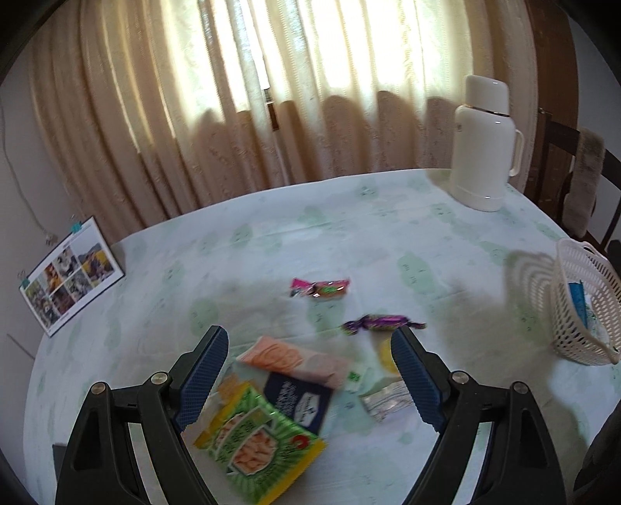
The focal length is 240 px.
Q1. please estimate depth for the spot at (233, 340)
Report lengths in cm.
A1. ~25.0 centimetres

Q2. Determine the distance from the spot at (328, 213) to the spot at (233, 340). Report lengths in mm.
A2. ~258 millimetres

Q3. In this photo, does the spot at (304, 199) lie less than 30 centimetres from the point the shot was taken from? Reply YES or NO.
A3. NO

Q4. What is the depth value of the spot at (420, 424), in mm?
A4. ~154 millimetres

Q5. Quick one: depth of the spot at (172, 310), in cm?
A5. ~29.6 centimetres

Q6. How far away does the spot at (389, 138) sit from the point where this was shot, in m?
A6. ~0.841 metres

